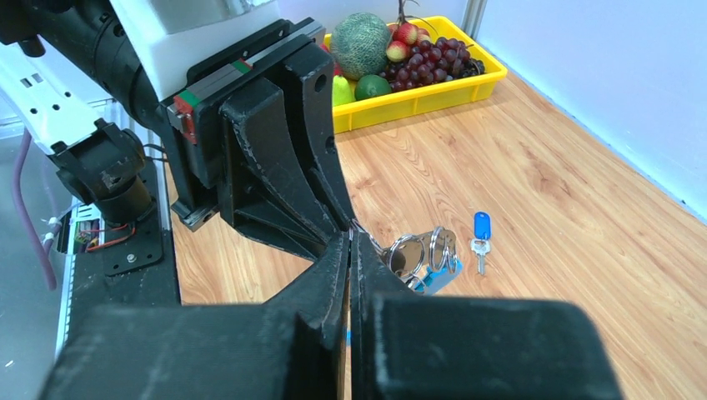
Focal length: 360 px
Please tell me whether the spot at (482, 273) or the spot at (473, 190) is farther from the camera. Answer in a sentence.
Looking at the spot at (482, 273) and the spot at (473, 190), the one further back is the spot at (473, 190).
Which sits closer to the camera, the spot at (134, 201) or the spot at (44, 126), in this frame? Answer in a sentence.
Of the spot at (134, 201) and the spot at (44, 126), the camera is closer to the spot at (44, 126).
The spot at (77, 205) — depth? Answer in a sentence.
The spot at (77, 205) appears at a camera distance of 51.8 cm.
Which one is closer to the lens, the spot at (291, 197) or the spot at (183, 242), in this image? Answer in a sentence.
When the spot at (291, 197) and the spot at (183, 242) are compared by distance to the camera, the closer is the spot at (291, 197).
